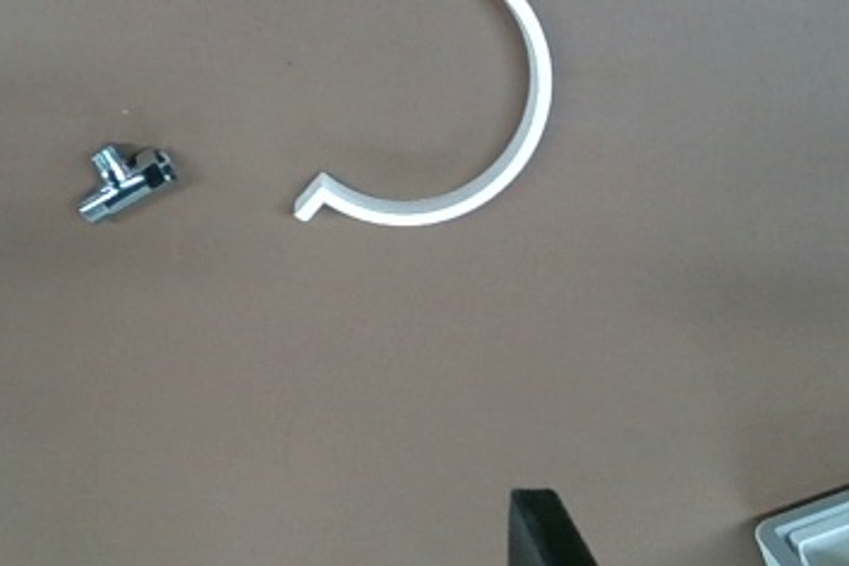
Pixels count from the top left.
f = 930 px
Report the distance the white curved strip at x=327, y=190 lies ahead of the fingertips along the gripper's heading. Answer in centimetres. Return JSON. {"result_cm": 37.9}
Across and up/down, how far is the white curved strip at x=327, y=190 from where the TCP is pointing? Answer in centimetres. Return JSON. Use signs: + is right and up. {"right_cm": 2.6, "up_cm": 1.3}
